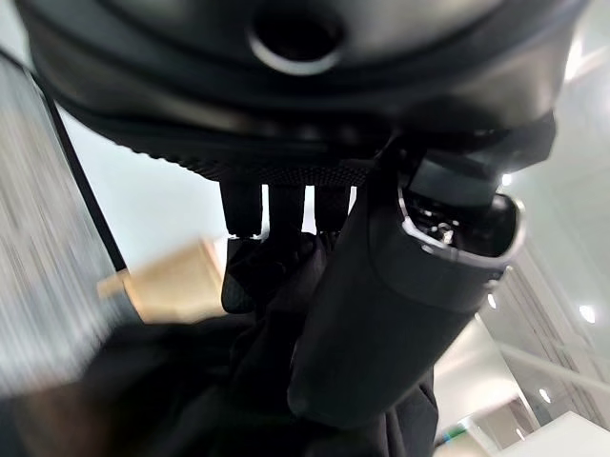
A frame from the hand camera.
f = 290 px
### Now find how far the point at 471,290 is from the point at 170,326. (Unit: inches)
5.7 inches

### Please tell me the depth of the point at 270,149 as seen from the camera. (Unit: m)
0.063 meters

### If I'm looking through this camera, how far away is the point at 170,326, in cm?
15.0 centimeters

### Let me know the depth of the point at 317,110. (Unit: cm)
5.4 centimeters

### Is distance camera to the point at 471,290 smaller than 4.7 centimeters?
nope

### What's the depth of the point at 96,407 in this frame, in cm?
11.4 centimeters

